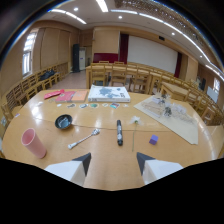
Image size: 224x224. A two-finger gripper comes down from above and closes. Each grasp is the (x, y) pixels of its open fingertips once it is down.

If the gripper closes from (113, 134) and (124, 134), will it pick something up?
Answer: Yes

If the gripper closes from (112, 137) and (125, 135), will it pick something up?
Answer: Yes

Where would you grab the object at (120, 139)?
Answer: [[114, 132], [123, 132]]

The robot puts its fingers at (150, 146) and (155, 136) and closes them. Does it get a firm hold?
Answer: Yes

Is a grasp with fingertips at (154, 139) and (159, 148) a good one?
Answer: No

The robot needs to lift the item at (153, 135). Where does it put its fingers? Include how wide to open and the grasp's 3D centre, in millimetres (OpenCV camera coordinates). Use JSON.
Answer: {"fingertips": [[147, 138], [158, 143]], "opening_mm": 52, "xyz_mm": [175, 121, 332]}

